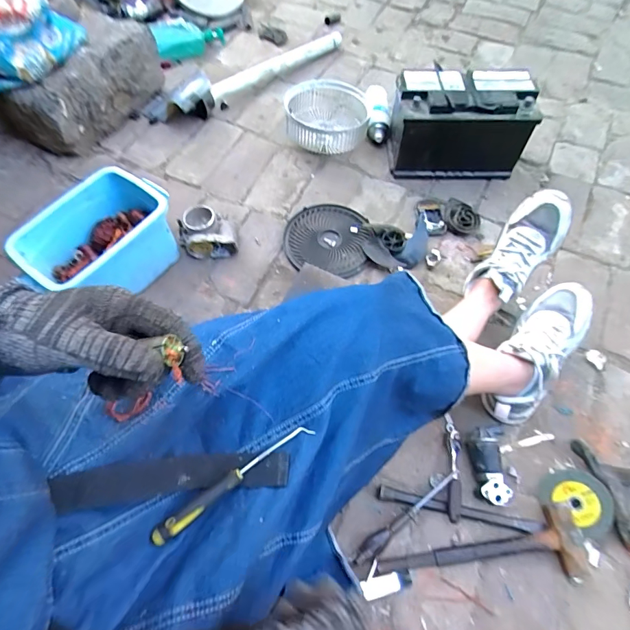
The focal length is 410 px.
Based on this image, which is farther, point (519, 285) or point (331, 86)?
point (331, 86)

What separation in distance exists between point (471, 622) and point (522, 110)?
0.933m

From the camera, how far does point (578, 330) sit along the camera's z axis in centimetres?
67.1

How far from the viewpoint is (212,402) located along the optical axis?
0.396 metres

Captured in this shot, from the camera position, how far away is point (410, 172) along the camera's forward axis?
1005 mm

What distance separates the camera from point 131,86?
1.091 m

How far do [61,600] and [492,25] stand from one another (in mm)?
1540

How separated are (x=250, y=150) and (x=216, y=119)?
0.166 m

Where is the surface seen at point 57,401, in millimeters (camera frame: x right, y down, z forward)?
(-242, 81, 383)

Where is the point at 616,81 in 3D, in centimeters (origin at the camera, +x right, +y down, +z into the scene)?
(81.2, -62.9, 109.5)

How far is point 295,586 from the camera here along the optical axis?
33.2cm

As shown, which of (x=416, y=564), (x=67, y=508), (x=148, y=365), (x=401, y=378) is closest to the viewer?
(x=148, y=365)

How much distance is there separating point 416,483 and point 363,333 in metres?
0.407

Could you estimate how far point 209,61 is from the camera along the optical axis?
1.311m

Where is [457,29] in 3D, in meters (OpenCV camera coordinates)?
(0.420, -0.841, 1.200)

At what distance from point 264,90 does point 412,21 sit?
0.561m

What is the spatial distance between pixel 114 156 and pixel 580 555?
1.304 meters

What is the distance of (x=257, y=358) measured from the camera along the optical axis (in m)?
0.400

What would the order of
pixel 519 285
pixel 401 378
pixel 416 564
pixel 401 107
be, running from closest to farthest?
pixel 401 378
pixel 416 564
pixel 519 285
pixel 401 107

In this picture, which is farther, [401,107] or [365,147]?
[365,147]

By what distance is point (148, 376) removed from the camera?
0.855 feet

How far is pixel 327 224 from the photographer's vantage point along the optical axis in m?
0.947

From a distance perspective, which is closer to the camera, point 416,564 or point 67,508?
point 67,508
